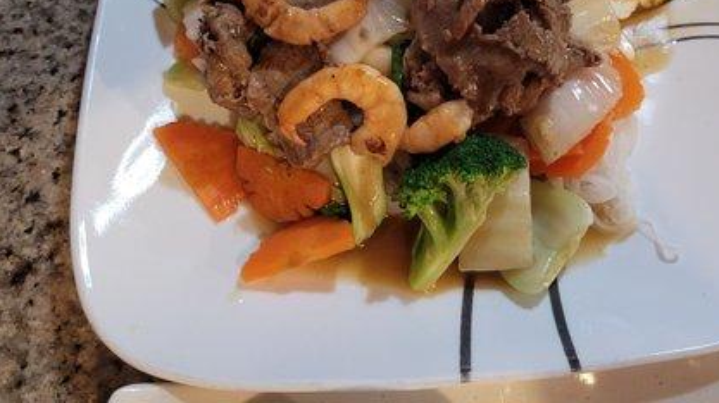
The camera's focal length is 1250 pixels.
What is the Euclidean distance between the stir-fried food at (409,64) and the sliced beef at (492,38)?
A. 6 centimetres
B. 3 centimetres
Answer: B
distance camera the broccoli floret at (454,200)
A. 42 centimetres
B. 12 centimetres
C. 23 centimetres
D. 77 centimetres
Answer: A
I'm trying to figure out if the spot at pixel (706,19) or the white square plate is closer to the camera. Which?
A. the spot at pixel (706,19)
B. the white square plate
Answer: B
Let me know the depth of the sliced beef at (492,38).
A. 30 centimetres
B. 42 centimetres
Answer: B
Where along the depth axis is the stir-fried food, counting from the camera?
A. 43 centimetres
B. 82 centimetres
C. 296 centimetres
D. 156 centimetres
Answer: A
Is the spot at pixel (559,243) less than 20 centimetres away from where the picture was taken?
A. No
B. Yes
Answer: A
how far is it the white square plate at (599,307) to the spot at pixel (650,250)
A. 3 centimetres
B. 2 centimetres
Answer: A
Is the spot at pixel (650,250) less than 54 centimetres from the camera?
A. Yes
B. No
Answer: A
